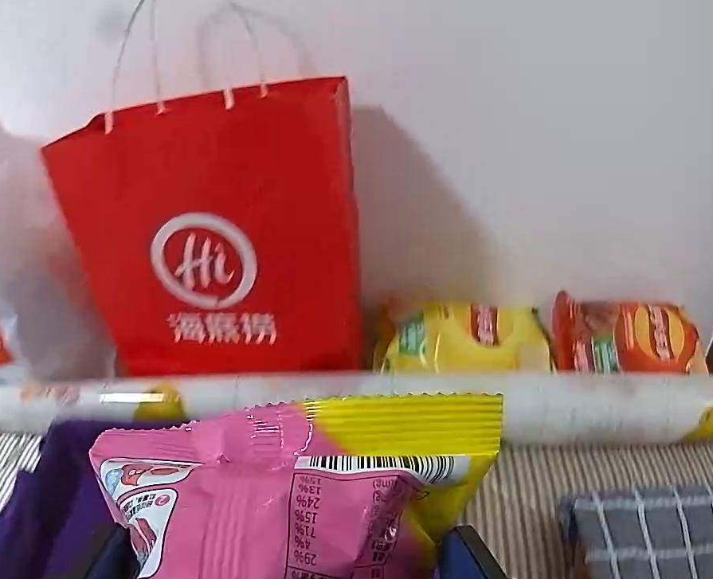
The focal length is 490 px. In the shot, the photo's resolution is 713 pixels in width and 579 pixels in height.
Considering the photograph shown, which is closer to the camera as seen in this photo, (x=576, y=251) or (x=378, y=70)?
(x=378, y=70)

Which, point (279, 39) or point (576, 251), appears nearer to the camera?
point (279, 39)

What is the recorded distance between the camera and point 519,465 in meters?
0.379

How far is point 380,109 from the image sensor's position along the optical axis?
425 mm

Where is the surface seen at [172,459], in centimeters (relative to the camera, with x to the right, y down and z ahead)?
(-4.3, 3.9, 10.5)

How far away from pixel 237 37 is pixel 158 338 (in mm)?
285

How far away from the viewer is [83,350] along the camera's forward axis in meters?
0.424

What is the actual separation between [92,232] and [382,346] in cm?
27.2

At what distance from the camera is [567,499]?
0.323 metres

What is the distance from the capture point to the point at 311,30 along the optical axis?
388 millimetres

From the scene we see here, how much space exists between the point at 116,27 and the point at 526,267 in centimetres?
46.5

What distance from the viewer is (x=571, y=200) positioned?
1.498ft

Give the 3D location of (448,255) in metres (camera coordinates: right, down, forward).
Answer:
(0.093, -0.037, 0.493)

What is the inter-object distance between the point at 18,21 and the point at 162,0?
0.521ft

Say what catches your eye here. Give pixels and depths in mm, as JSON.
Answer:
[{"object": "white wall", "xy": [517, 58], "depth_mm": 393}, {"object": "pink snack bag", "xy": [294, 577], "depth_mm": 76}]

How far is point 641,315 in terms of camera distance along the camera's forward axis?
1.481 feet

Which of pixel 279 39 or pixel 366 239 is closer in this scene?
pixel 279 39

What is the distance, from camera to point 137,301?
0.390m
